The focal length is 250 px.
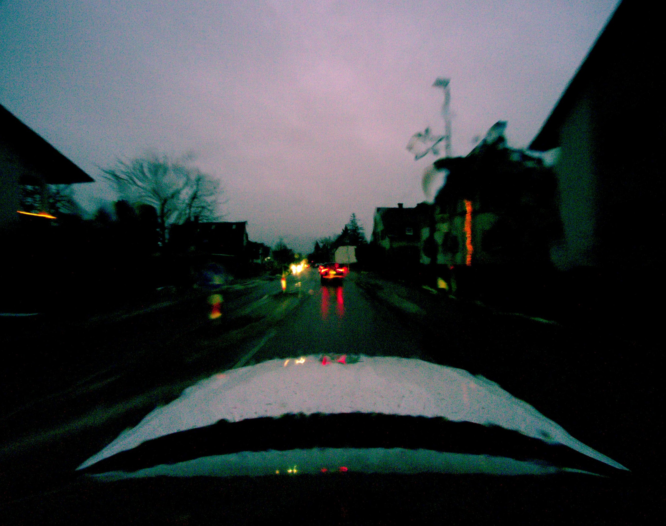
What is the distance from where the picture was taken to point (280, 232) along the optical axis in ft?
39.3

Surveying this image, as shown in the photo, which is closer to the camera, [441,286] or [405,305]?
[405,305]

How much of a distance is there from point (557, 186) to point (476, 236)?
687 centimetres

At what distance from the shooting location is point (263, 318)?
6523 millimetres

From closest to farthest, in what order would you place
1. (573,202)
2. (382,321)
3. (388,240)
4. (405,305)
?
(382,321) → (405,305) → (573,202) → (388,240)

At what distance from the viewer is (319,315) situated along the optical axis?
24.6 ft

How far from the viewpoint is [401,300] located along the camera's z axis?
9.71m

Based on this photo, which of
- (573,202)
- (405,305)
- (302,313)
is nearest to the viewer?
(302,313)

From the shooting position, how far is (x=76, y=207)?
81.4 ft

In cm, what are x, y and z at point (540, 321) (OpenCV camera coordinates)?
(429, 124, 527)

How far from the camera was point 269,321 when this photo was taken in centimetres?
629

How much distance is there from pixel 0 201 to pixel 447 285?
68.7ft

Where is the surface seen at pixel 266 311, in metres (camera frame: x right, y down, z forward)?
(-2.34, 1.61, 8.16)

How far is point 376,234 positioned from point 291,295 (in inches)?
1321

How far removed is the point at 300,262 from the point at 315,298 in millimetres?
2078

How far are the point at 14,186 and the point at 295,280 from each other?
14.7 metres

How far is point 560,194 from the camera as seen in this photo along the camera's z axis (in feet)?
33.4

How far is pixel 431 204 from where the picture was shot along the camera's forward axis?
22477 millimetres

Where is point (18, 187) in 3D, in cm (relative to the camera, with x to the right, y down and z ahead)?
(-1597, -367, 1247)

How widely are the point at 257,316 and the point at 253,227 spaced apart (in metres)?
2.41

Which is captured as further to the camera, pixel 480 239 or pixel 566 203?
pixel 480 239

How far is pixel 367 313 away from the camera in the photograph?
7498 mm
